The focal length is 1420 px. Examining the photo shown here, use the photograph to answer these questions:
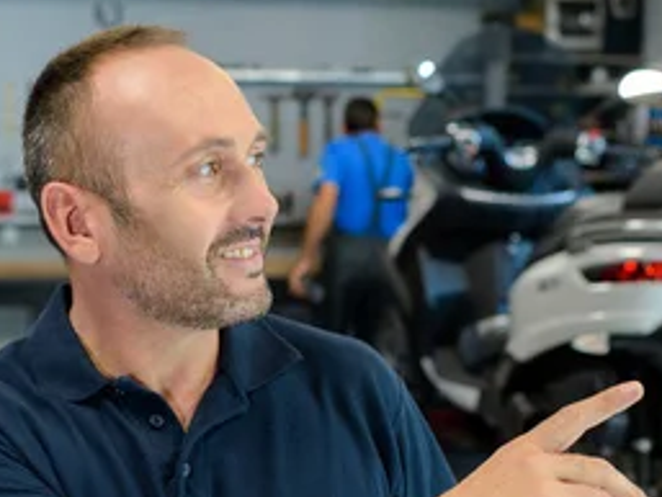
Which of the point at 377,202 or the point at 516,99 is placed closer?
the point at 377,202

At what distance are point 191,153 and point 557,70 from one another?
7056 mm

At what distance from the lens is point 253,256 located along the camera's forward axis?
136 cm

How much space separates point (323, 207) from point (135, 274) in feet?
17.4

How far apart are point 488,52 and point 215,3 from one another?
1594mm

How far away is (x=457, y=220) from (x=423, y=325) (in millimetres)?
398

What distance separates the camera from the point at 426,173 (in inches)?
199

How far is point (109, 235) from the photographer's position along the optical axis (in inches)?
53.5

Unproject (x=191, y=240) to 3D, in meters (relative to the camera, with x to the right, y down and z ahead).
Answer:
(-0.13, -0.01, 1.33)

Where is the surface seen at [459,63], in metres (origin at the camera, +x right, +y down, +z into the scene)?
(0.73, -1.05, 8.29)

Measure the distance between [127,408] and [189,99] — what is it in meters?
0.30

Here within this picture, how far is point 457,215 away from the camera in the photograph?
5.04 metres

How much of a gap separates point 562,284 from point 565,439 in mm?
2476

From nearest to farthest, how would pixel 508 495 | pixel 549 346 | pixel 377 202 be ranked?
pixel 508 495 < pixel 549 346 < pixel 377 202

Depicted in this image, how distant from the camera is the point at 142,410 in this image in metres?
1.33

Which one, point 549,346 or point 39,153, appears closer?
point 39,153

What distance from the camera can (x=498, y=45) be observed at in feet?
26.5

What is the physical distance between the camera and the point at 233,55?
8.36 meters

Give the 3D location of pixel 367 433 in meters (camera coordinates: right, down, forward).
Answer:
(0.04, 0.18, 1.40)

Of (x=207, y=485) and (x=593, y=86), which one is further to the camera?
(x=593, y=86)

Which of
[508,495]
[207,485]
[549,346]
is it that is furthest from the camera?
[549,346]

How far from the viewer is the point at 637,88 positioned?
12.6ft

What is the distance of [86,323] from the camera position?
4.68ft
